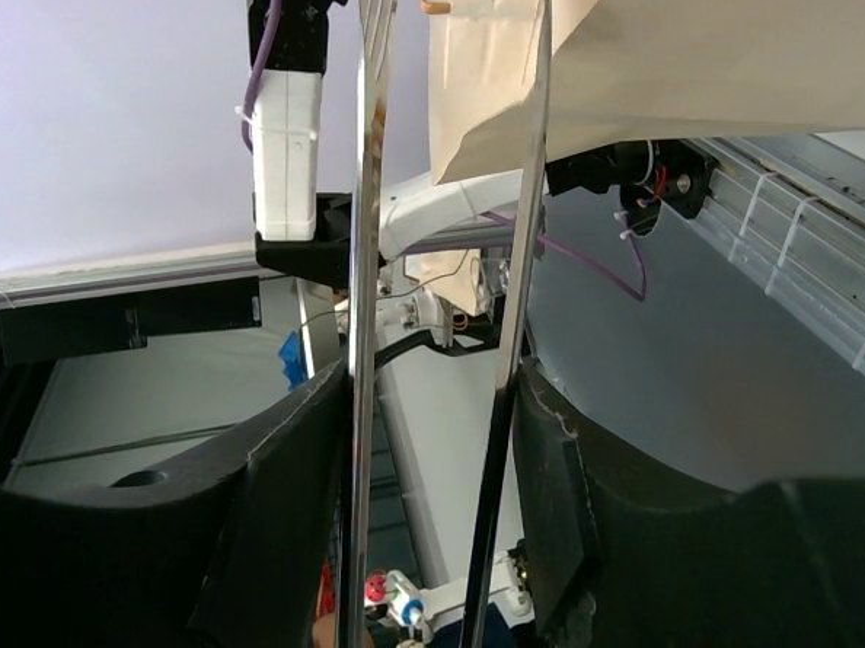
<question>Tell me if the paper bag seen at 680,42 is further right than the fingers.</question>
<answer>yes</answer>
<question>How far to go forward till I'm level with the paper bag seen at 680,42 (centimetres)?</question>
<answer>11.1</answer>
